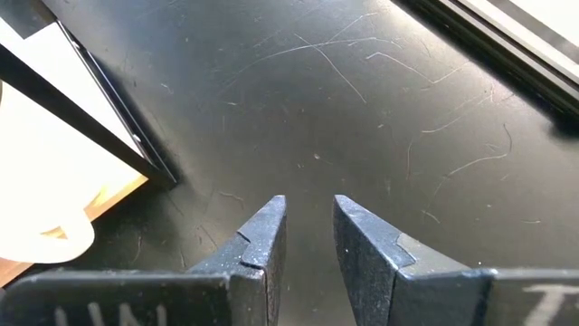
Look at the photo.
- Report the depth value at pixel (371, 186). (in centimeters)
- Roughly 25.6 cm.
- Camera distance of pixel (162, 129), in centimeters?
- Roughly 29.6 cm.
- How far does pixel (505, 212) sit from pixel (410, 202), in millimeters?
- Roughly 75 mm.
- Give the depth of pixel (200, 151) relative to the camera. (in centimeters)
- Roughly 28.3 cm.
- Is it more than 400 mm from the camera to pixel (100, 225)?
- No.
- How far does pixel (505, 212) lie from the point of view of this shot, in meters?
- Roughly 0.239 m.
